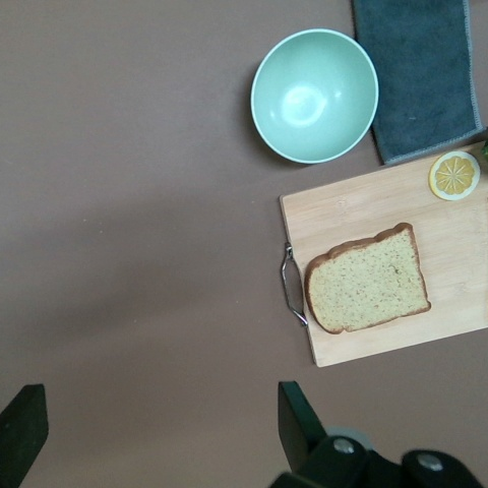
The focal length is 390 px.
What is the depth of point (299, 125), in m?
0.46
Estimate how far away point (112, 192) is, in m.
0.48
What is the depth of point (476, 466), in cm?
56.3
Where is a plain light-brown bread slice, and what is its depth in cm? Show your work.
Pixel: (366, 284)
Edges: (306, 297), (419, 265)
Span in pixels = sqrt((419 - 306)^2 + (297 - 265)^2) = 117 px
True span ≈ 14.4 cm
Depth = focal length * true span / span in pixels = 390 * 14.4 / 117 = 48.0 cm
